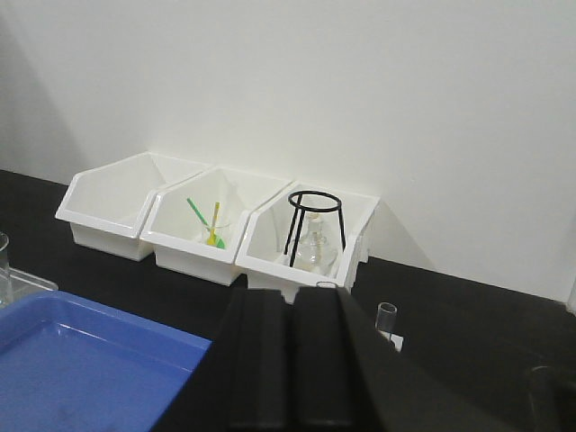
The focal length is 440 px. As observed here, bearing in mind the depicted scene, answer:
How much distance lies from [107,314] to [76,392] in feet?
0.306

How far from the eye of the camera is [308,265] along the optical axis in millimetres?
672

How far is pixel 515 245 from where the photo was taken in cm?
70.0

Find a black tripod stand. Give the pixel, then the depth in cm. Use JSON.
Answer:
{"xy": [315, 210], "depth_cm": 62.7}

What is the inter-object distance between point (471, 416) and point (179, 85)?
2.712 feet

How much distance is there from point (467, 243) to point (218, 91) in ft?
1.640

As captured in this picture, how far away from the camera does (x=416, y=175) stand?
721 mm

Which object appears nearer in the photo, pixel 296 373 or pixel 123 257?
pixel 296 373

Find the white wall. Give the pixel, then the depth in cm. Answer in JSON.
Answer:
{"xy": [297, 81], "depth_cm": 74.2}

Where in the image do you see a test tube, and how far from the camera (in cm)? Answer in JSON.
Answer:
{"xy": [387, 313], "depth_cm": 36.9}

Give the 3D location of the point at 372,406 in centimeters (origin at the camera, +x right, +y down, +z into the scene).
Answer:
(1.3, 3.1, 6.8)

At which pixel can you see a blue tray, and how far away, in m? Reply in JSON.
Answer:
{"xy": [82, 361], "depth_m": 0.489}

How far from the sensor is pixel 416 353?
21.85 inches

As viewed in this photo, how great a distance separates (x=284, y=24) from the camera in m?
0.722

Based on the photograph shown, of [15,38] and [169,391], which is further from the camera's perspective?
[15,38]

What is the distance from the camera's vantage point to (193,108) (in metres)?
0.827

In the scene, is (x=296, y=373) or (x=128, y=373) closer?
(x=296, y=373)

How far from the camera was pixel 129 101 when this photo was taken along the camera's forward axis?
87.3cm

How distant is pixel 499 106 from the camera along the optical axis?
65.0 centimetres

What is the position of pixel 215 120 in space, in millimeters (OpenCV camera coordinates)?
(-131, -150, 819)

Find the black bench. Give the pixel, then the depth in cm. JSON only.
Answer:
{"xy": [459, 310], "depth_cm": 65.1}

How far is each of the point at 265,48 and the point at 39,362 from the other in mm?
554
